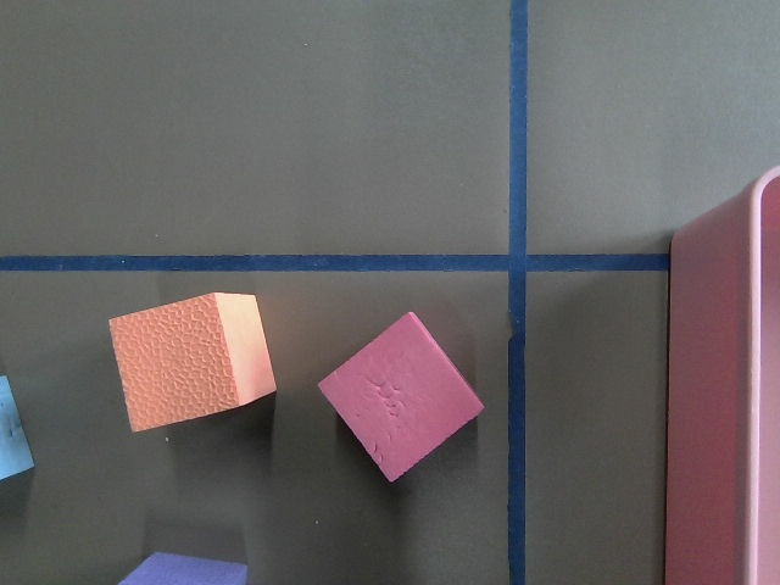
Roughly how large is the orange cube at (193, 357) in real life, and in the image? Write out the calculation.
Real size ≈ 8.0 cm
Opposite edges: (121, 375), (264, 341)
Size in pixels = √((264 − 121)² + (375 − 341)²) = 147 px
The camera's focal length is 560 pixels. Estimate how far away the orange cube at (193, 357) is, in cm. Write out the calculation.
Depth = focal length × real size / size in pixels = 560 × 8.0 / 147 = 30.5 cm
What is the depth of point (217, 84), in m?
0.354
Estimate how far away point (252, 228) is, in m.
0.350
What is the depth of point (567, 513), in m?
0.330
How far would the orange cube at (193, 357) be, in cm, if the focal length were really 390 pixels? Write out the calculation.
Depth = focal length × real size / size in pixels = 390 × 8.0 / 147 = 21.2 cm
